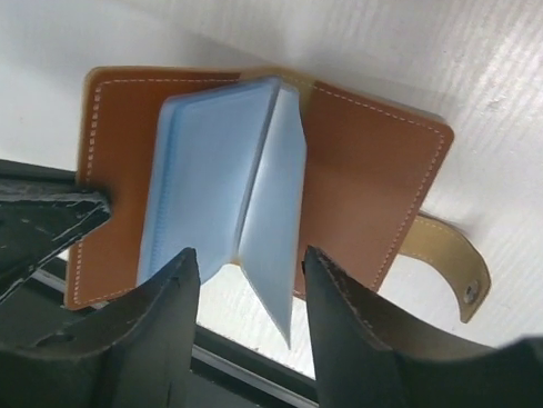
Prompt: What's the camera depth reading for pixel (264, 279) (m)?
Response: 0.199 m

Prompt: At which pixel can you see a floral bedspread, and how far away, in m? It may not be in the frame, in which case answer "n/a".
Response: n/a

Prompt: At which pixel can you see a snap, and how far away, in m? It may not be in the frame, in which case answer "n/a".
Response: (472, 292), 0.184 m

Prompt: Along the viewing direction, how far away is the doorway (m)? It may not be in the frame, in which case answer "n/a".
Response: n/a

